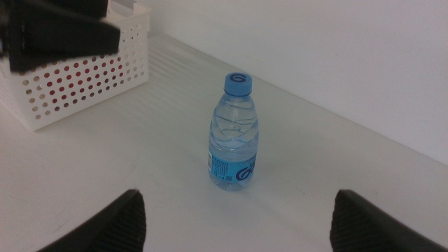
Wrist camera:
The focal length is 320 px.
- What's the approach distance from the fingertips to the bottle? Measure in cm. A rough figure will do. Just the number.
= 25
- With a tolerance of 3 centimetres, is the gripper pointed at the bottle? Write 1 for yes and 0 for no.
= 0
